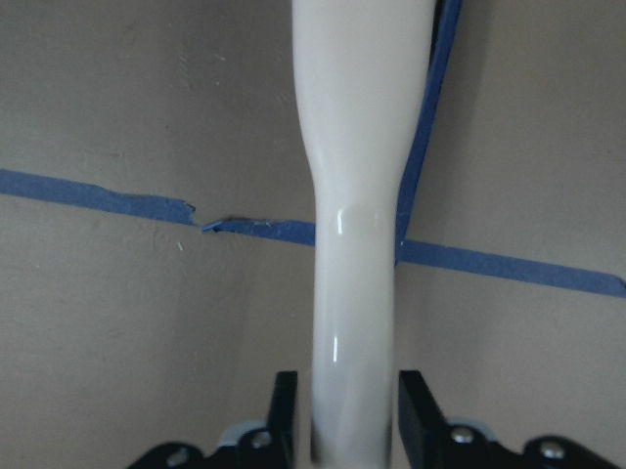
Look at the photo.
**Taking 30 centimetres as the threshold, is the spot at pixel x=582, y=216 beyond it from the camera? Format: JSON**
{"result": false}

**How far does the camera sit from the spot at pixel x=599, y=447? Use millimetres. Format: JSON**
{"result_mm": 223}

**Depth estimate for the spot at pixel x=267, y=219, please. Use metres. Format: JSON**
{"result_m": 0.186}

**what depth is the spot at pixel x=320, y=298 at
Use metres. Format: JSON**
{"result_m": 0.126}

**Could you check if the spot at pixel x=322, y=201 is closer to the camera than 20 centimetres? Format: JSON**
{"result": true}

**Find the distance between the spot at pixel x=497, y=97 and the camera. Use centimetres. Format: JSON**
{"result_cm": 17.6}

